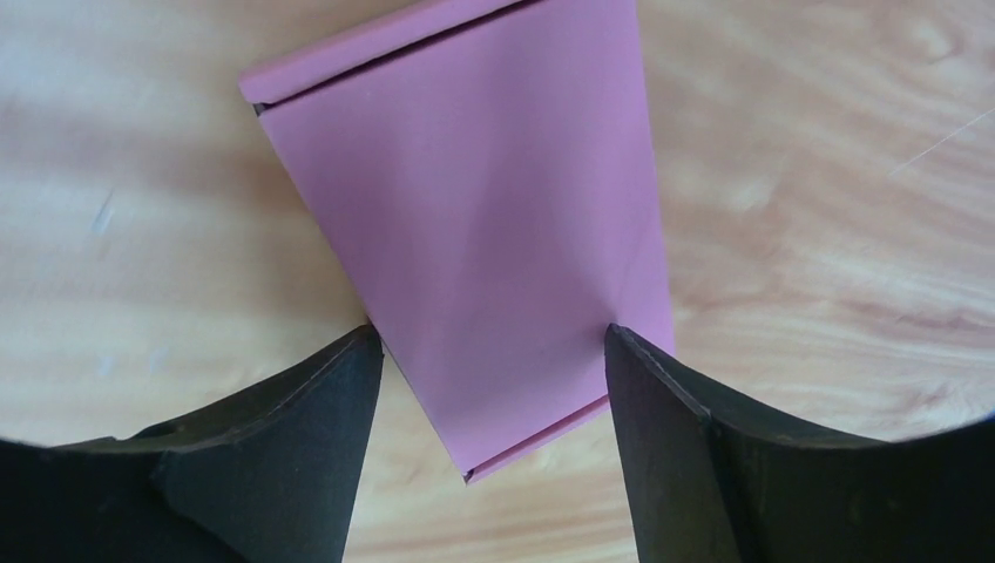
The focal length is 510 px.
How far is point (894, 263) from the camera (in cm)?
23.6
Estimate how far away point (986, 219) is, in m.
0.247
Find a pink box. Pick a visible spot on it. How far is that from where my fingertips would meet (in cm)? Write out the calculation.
Where the fingertips would meet: pixel (472, 339), depth: about 14.9 cm
Pink box: pixel (454, 120), depth: about 11.2 cm
Forward = object depth - fingertip depth = 11.2 - 14.9 = -3.7 cm
Right of the fingertips: about -0.2 cm
Down from the fingertips: about -5.3 cm
Straight-line distance = sqrt(forward^2 + right^2 + down^2) = sqrt((-3.7)^2 + (-0.2)^2 + (-5.3)^2) = 6.5 cm
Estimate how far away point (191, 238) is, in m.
0.120
